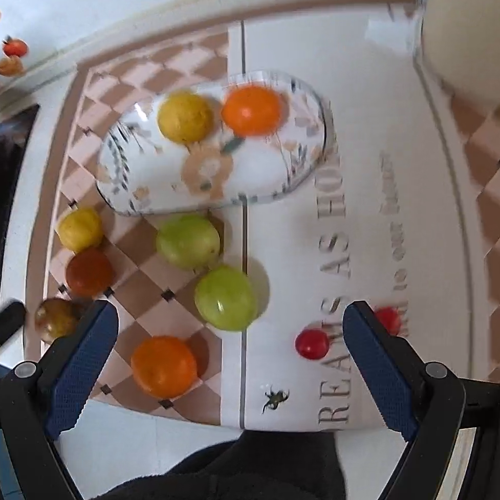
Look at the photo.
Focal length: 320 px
Suppose the planner mirrors the frame horizontally. Which side, left or right, holds the orange located at (164, 366)?
Right
In a y-up frame laid over the photo, is the y component of the offset vector from the lemon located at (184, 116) toward the green fruit located at (224, 294) negative or positive?
Negative
